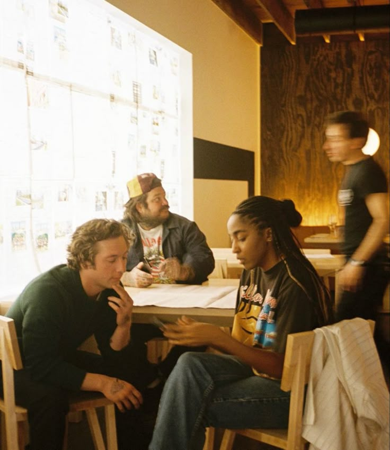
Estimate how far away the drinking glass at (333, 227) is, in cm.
507.4
